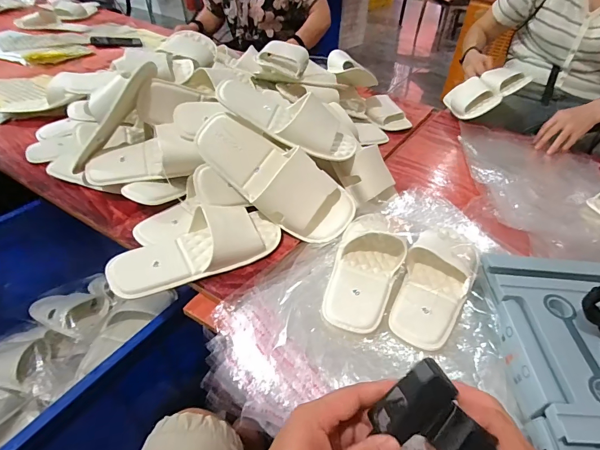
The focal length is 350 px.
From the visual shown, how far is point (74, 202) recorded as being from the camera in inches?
25.90

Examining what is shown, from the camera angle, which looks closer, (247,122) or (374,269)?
(374,269)

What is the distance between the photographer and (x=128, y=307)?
82.0 centimetres

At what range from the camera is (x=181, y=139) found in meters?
0.63

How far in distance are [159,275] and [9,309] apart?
25.65 inches

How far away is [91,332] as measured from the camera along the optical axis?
79.6 centimetres

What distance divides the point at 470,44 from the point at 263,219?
1.02 metres

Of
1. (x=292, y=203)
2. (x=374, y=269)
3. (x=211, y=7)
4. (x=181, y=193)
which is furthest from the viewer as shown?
(x=211, y=7)

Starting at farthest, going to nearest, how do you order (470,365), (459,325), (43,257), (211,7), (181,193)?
(211,7), (43,257), (181,193), (459,325), (470,365)

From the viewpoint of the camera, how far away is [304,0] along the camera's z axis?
1.38 metres

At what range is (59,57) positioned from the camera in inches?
48.60

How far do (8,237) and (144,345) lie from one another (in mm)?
515

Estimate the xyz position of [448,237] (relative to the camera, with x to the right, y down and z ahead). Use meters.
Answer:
(0.245, 0.021, 0.557)

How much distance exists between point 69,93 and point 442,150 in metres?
0.92

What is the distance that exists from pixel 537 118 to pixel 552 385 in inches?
43.12

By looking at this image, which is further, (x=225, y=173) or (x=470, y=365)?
(x=225, y=173)

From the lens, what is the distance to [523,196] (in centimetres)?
68.8

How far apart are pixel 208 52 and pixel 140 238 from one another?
48.7cm

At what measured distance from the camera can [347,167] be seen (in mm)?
640

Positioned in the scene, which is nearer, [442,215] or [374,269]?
[374,269]

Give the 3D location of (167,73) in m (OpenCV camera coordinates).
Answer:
(-0.253, -0.295, 0.707)

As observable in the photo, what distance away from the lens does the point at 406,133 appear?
3.078 feet

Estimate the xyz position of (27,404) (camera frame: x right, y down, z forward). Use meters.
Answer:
(-0.518, 0.345, 0.722)
